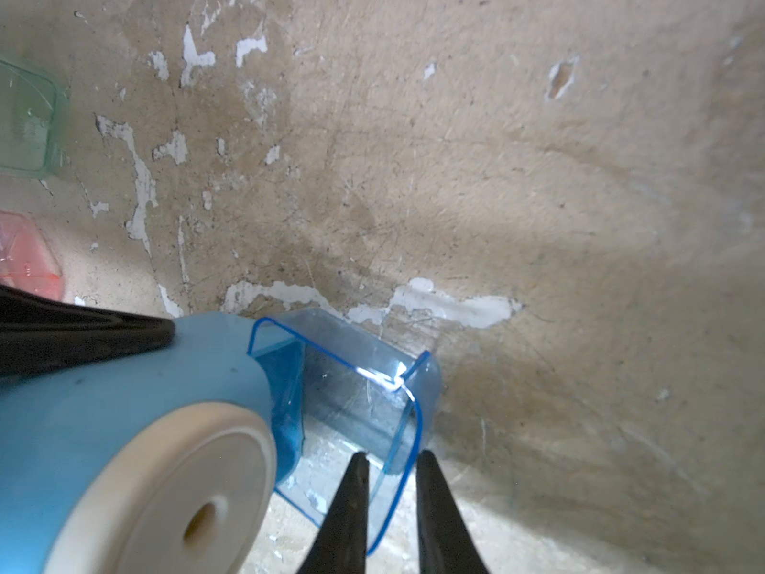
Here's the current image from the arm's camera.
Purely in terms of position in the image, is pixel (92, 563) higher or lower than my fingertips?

lower

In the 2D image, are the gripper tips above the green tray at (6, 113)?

no

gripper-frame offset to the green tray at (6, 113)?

8.7 inches left / 3.5 inches up / 5.6 inches forward

